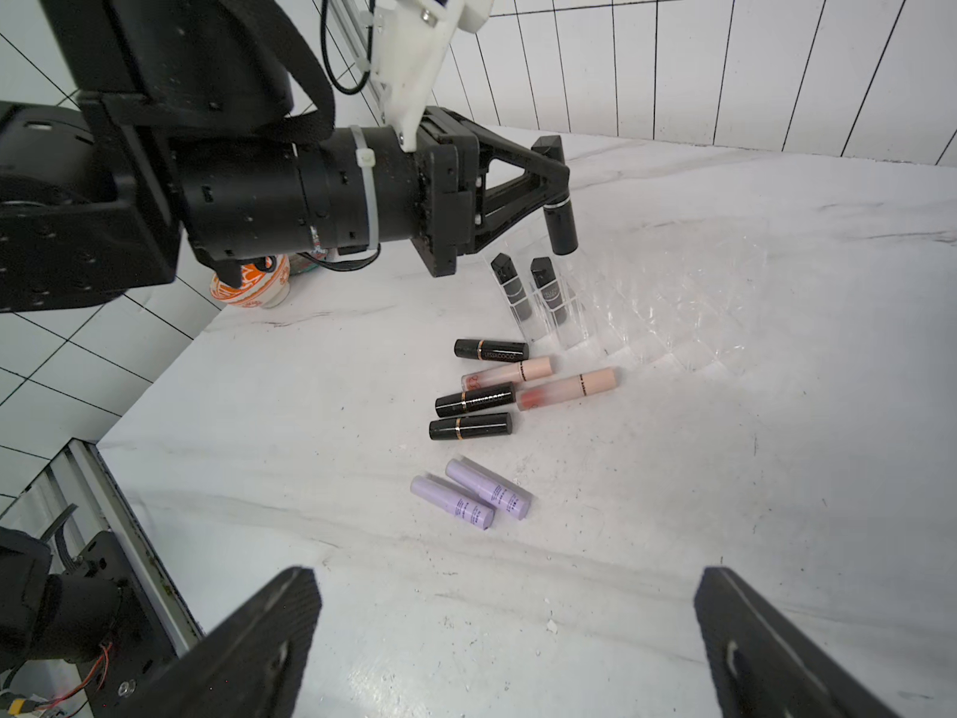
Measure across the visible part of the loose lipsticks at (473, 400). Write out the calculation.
Physical size ~ 8.2 cm
Edge pixels: (435, 409), (516, 391)
Size in pixels = sqrt((516 - 435)**2 + (409 - 391)**2) = 83 px
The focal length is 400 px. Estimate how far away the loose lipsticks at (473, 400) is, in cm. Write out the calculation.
Distance = focal length * physical size / size in pixels = 400 * 8.2 / 83 = 39.5 cm
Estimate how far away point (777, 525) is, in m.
0.284
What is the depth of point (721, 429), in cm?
32.6
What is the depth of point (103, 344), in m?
0.563
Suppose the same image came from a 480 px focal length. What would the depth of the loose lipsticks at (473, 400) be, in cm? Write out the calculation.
Distance = focal length * physical size / size in pixels = 480 * 8.2 / 83 = 47.4 cm
